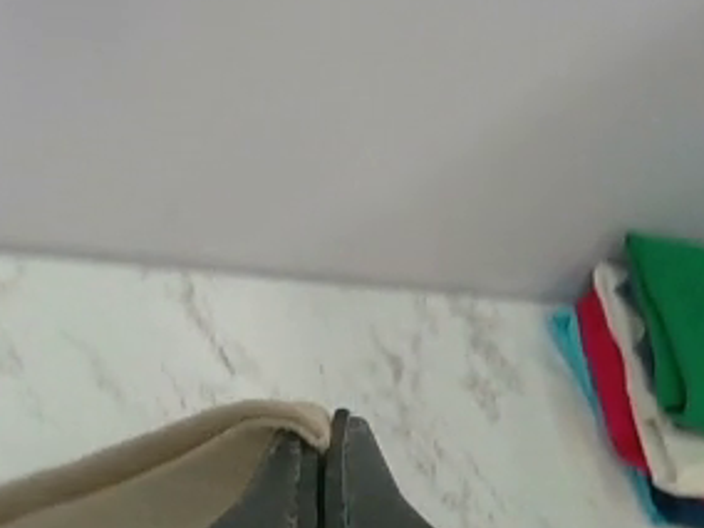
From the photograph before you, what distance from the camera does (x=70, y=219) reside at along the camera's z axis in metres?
0.73

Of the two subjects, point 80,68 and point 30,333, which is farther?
point 30,333

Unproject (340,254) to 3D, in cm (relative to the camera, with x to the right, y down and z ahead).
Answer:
(-1.0, -0.7, 82.9)

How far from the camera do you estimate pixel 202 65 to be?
649 millimetres

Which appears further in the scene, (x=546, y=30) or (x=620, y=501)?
(x=620, y=501)

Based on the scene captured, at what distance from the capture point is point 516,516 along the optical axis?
761 millimetres

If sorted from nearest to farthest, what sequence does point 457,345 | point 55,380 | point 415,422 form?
point 55,380, point 415,422, point 457,345

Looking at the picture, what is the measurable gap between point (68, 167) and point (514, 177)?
1.148 ft

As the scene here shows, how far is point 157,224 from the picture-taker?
2.470 ft

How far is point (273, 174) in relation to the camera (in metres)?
0.74

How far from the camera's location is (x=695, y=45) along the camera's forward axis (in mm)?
725

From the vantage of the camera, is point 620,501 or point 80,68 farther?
point 620,501

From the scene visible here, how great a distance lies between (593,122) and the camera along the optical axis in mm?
766

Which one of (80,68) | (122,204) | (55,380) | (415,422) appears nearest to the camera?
(80,68)

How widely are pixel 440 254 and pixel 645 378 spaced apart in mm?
203

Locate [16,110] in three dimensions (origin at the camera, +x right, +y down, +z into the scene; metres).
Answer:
(-0.222, -0.101, 0.643)

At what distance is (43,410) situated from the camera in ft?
2.17

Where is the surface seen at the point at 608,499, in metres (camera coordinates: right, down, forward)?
(0.216, 0.199, 0.811)

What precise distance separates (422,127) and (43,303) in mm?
312

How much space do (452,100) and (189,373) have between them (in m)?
0.28

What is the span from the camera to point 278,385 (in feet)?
2.47

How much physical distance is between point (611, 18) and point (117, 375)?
0.43 meters
